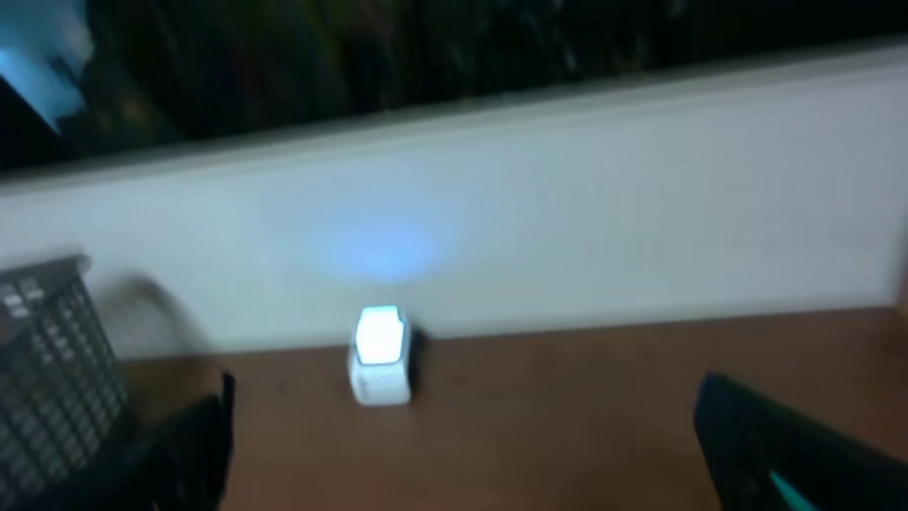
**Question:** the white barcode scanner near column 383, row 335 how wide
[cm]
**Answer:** Probably around 9.6 cm.

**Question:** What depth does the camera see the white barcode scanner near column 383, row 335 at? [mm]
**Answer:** About 730 mm.

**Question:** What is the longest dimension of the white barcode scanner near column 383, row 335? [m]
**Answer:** Maybe 0.155 m.

